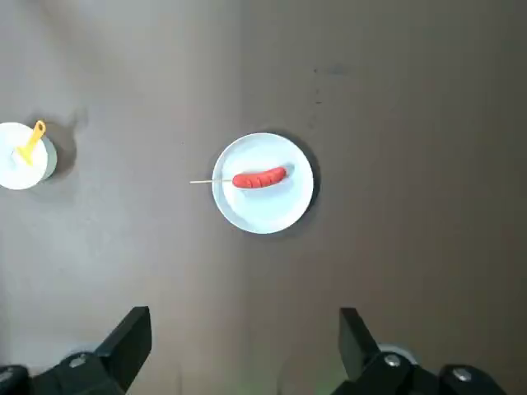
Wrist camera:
<question>In the left-right direction, how far is the plate located at (269,209) from the fingers? (Unit: cm)</question>
<answer>right by 1.6 centimeters</answer>
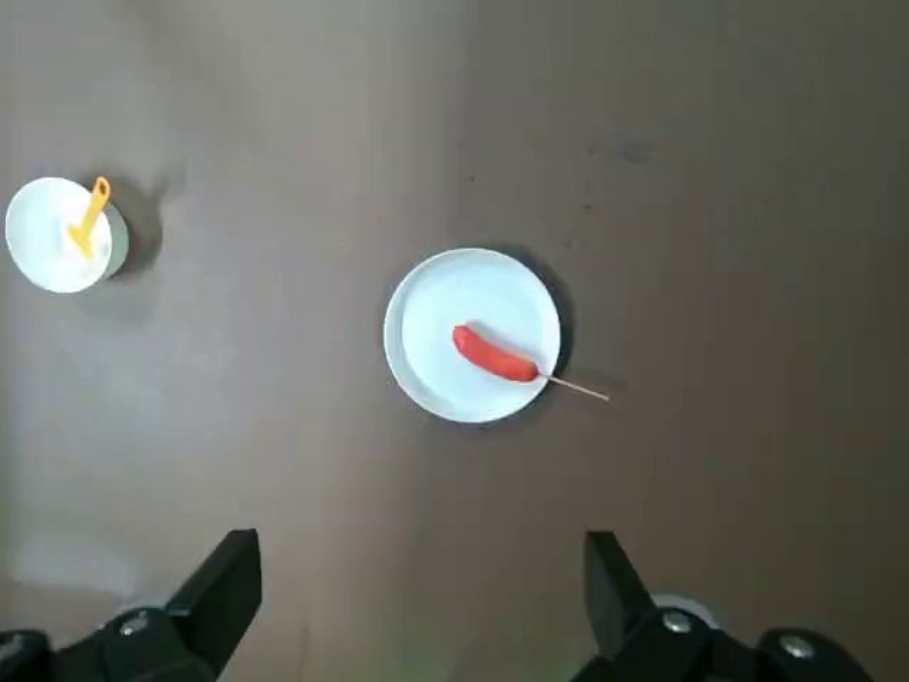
<question>In the left-right direction, how far is the plate located at (485,290) from the fingers?
(A) right by 3.7 centimeters
(B) left by 3.7 centimeters</question>
<answer>A</answer>
